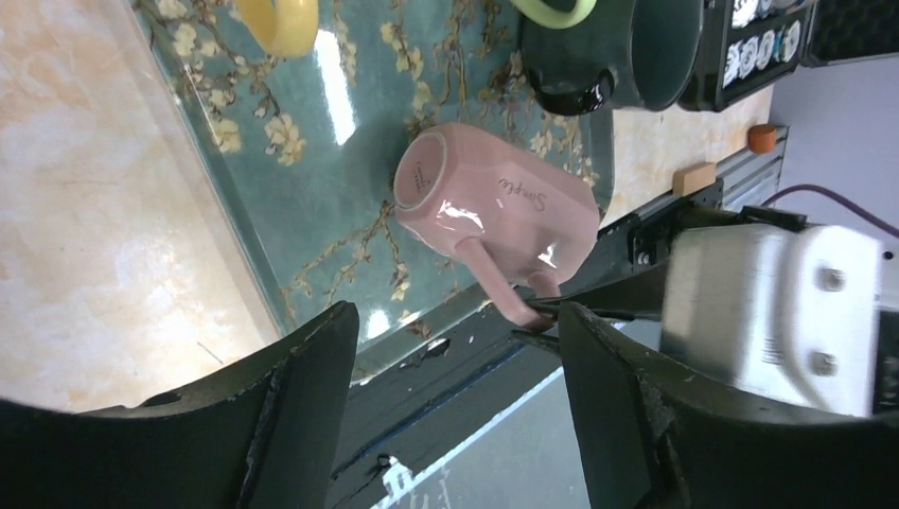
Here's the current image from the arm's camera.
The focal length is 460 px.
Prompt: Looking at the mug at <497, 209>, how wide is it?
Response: Around 7 centimetres.

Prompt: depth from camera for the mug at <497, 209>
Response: Around 25 centimetres.

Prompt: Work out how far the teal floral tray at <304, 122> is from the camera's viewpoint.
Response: Around 24 centimetres.

